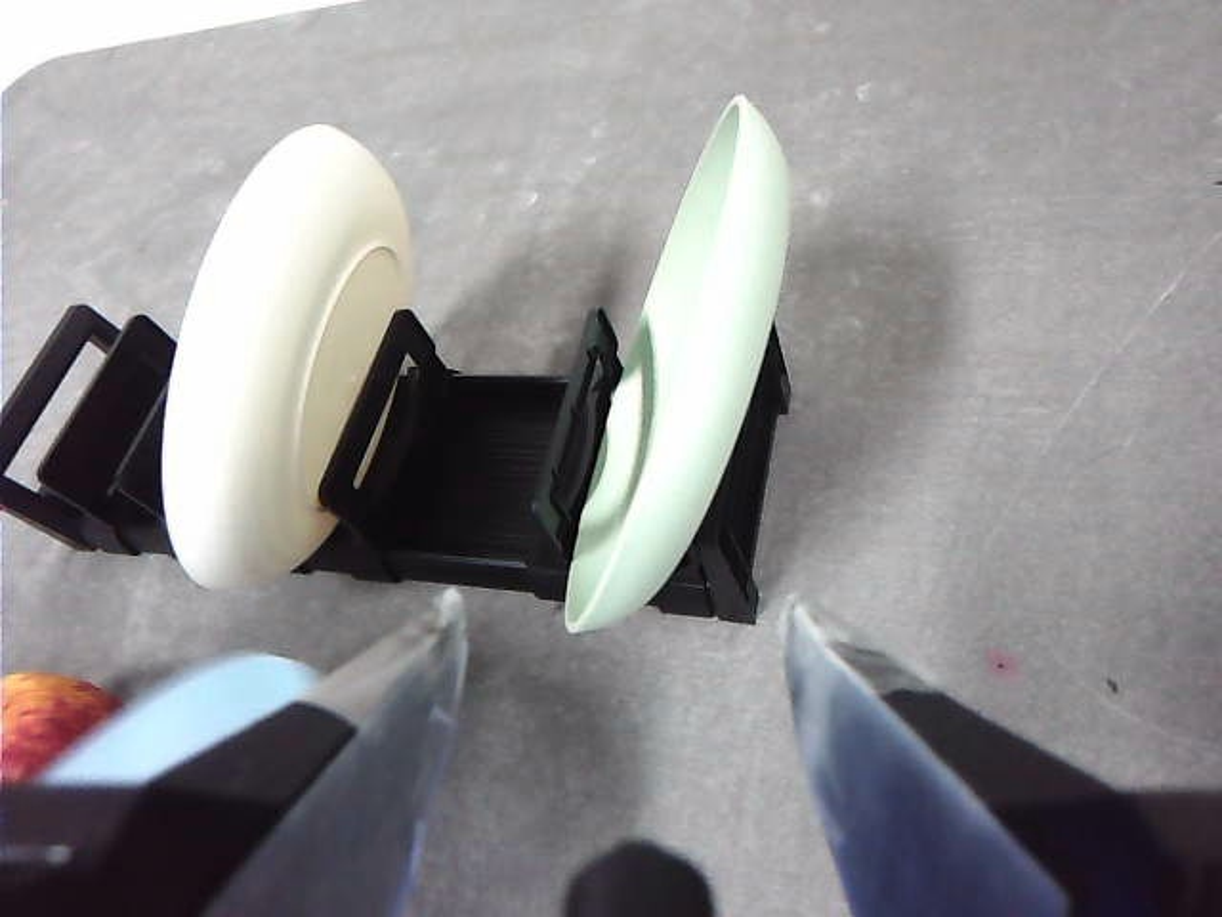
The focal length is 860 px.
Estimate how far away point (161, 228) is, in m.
0.639
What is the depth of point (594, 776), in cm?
34.4
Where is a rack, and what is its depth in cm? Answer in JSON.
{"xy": [461, 480], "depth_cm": 43.6}
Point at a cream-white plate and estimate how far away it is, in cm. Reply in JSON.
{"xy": [289, 365], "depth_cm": 29.8}
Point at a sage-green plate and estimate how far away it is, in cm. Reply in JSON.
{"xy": [697, 365], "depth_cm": 22.6}
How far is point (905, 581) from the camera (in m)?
0.348
